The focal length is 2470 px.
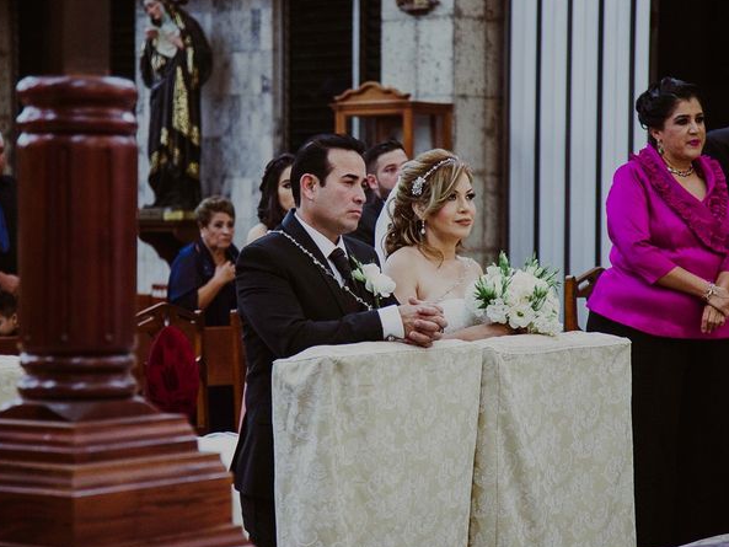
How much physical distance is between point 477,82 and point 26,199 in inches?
476

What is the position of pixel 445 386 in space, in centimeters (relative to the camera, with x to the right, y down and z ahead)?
(21, 29, 631)

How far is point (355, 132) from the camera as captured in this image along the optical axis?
16953 millimetres

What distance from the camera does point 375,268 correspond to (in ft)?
22.9

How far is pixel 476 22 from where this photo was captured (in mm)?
15713

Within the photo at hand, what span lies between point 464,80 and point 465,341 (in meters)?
8.77

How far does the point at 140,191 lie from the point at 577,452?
12811 millimetres

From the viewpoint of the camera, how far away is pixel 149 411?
3931mm

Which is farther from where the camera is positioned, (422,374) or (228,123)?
(228,123)

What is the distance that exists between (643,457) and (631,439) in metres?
1.60

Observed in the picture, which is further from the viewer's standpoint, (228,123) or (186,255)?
(228,123)

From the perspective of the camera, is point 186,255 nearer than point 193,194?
Yes

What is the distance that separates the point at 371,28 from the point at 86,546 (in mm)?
14594

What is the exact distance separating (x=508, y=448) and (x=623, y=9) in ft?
28.9

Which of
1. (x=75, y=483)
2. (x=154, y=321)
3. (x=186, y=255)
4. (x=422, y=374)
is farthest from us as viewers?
(x=186, y=255)

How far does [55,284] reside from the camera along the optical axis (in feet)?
12.3

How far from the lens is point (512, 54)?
1579 centimetres

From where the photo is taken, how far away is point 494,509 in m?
6.52

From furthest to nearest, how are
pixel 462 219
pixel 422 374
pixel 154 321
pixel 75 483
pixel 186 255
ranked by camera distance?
pixel 186 255 → pixel 154 321 → pixel 462 219 → pixel 422 374 → pixel 75 483

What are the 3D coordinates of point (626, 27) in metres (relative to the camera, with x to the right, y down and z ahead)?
(1.60, -1.50, 15.05)

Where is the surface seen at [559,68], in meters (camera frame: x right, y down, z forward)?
(1.23, -1.29, 15.50)

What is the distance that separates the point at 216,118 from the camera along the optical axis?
18862 mm

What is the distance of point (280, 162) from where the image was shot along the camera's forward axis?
10.9 meters
